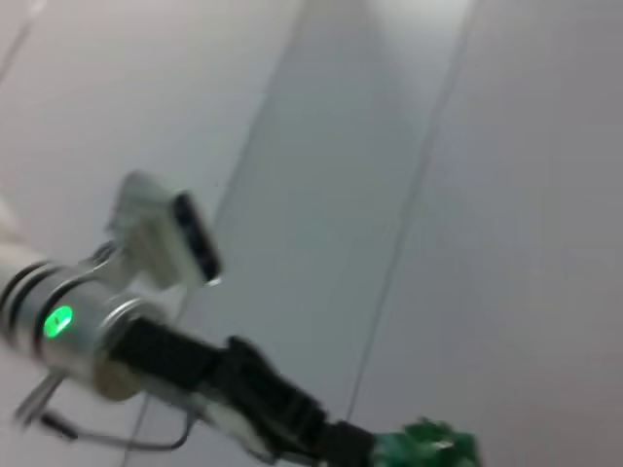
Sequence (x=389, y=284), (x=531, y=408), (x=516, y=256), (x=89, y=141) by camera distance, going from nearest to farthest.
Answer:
(x=531, y=408)
(x=516, y=256)
(x=389, y=284)
(x=89, y=141)

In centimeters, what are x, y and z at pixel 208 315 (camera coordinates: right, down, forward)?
(-16.1, 11.8, 86.8)

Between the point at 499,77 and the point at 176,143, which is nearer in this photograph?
the point at 499,77

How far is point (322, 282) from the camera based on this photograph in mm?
717

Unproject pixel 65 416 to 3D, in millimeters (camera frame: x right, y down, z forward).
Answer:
(-338, 243, 797)

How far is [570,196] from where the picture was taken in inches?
21.08

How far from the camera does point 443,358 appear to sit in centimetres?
54.9

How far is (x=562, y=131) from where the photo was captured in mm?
573

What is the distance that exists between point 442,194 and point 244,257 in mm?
342

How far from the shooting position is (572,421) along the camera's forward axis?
0.448 meters

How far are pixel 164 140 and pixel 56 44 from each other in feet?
0.610

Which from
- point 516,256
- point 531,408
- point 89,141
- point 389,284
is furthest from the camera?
point 89,141

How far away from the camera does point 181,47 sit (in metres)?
0.874

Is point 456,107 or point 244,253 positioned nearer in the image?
point 456,107

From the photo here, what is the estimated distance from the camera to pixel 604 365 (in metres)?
0.450

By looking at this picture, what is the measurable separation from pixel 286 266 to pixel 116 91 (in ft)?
1.098

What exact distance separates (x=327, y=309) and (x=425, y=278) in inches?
5.39

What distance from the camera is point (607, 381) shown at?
0.444m

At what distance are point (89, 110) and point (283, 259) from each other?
12.82 inches

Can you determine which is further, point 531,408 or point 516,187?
point 516,187

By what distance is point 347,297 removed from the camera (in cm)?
67.6

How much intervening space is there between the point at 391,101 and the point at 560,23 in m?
0.223

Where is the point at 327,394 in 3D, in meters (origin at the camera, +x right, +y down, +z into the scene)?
(0.010, 0.170, 0.629)
